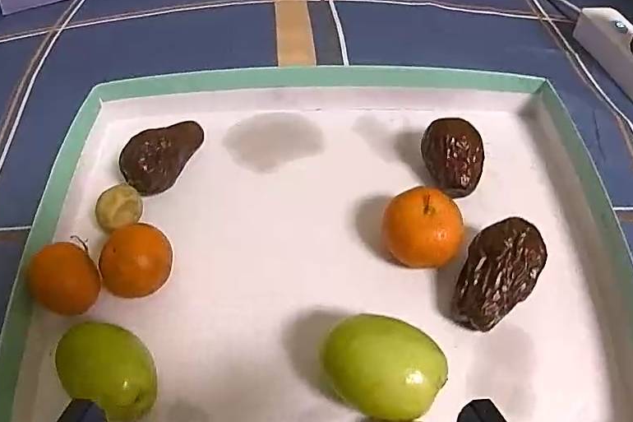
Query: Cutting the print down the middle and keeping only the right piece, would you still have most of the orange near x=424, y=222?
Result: yes
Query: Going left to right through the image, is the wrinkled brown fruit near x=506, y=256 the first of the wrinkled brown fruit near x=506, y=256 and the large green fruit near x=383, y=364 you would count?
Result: no
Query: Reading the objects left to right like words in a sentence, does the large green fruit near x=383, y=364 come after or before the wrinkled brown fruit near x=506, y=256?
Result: before
